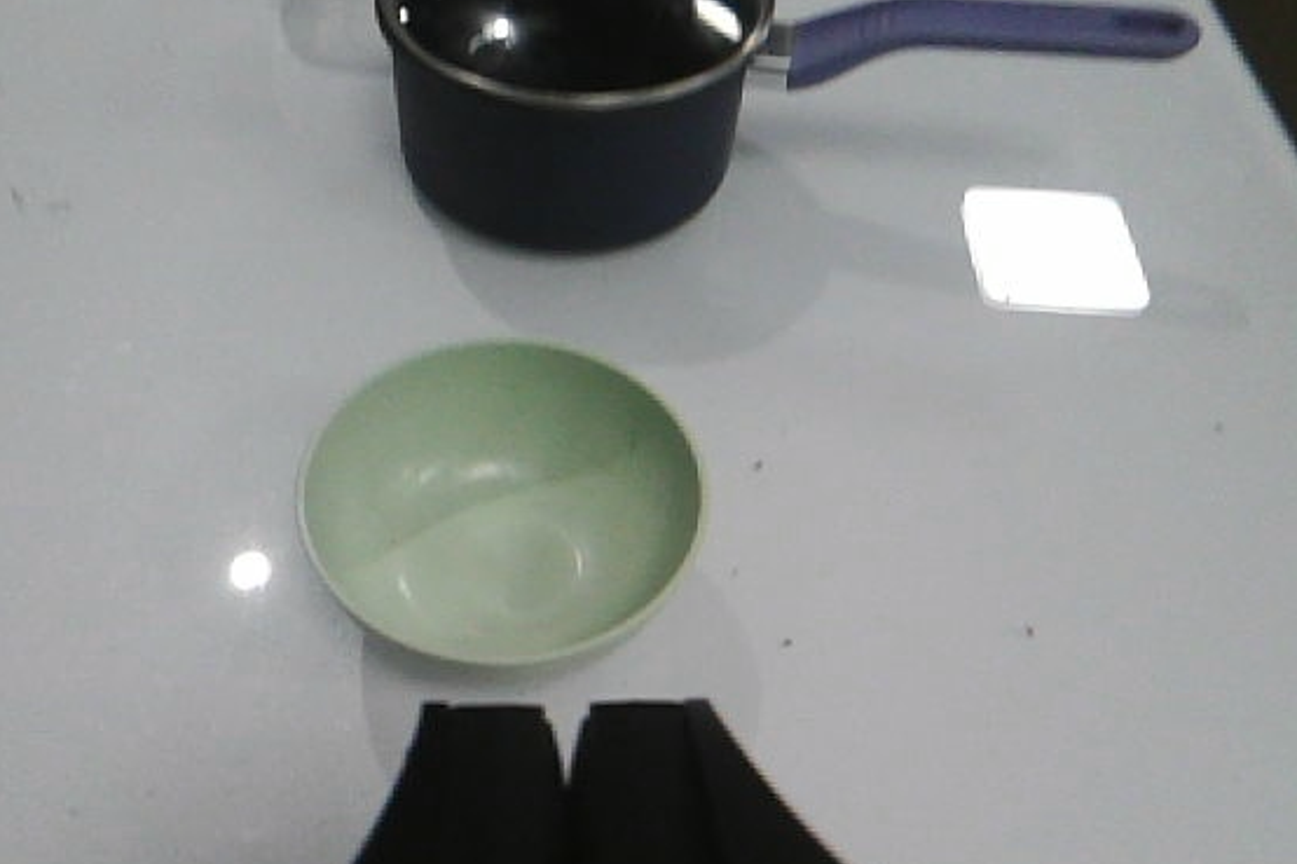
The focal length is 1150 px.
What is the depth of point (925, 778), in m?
0.392
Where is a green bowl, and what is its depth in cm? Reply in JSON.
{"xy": [502, 495], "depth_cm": 45.8}
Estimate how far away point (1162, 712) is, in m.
0.410
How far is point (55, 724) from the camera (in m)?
0.390
